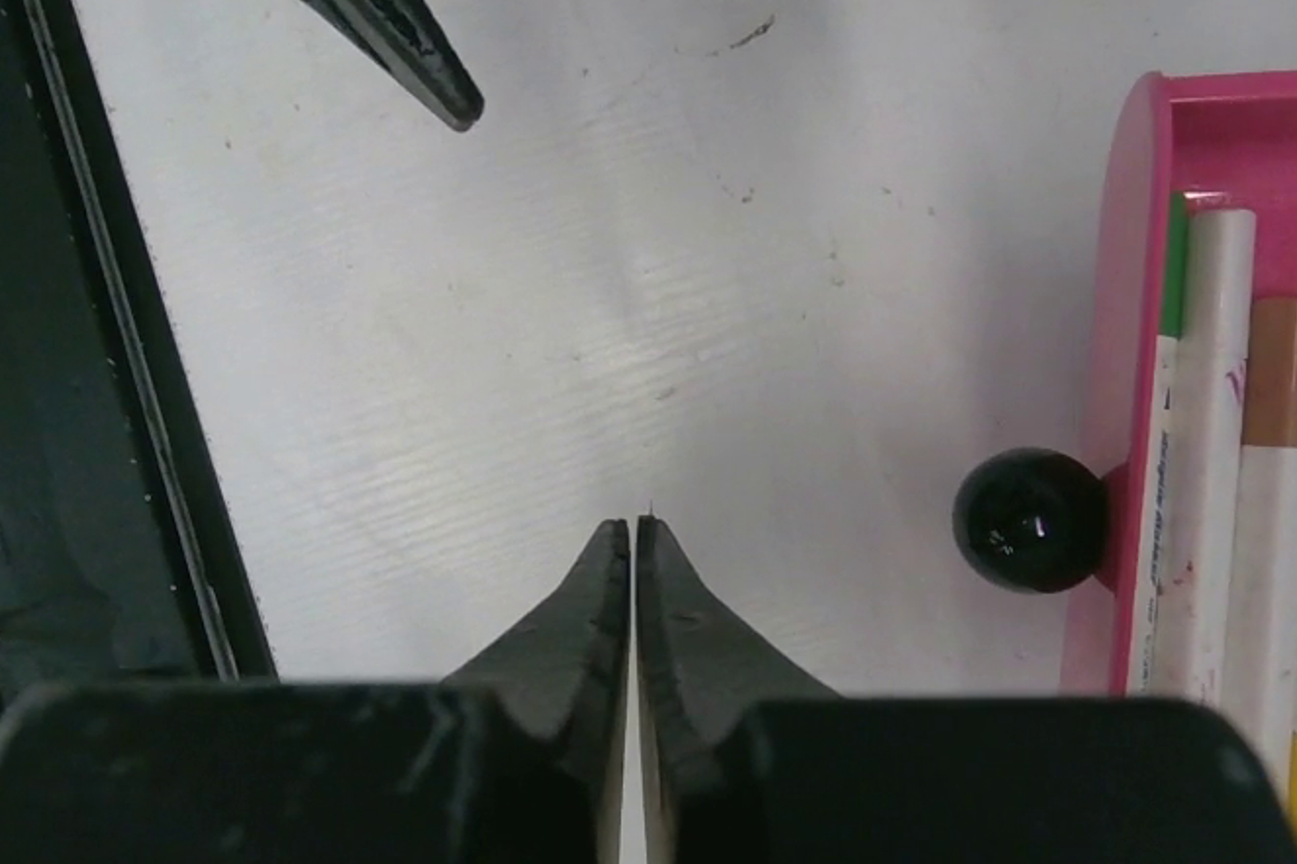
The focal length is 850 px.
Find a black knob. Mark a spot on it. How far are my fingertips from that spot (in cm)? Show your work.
Where the fingertips would meet: pixel (631, 541), depth ~ 14.9 cm
Black knob: pixel (1031, 502), depth ~ 16.8 cm
Forward = object depth - fingertip depth = 16.8 - 14.9 = 1.9 cm
Right of the fingertips ~ 8.0 cm
Down from the fingertips ~ -0.5 cm
Straight-line distance = sqrt(forward**2 + right**2 + down**2) = sqrt(1.9**2 + 8.0**2 + (-0.5)**2) = 8.2 cm
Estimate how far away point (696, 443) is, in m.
0.297
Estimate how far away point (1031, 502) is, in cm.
16.8
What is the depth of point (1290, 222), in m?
0.173
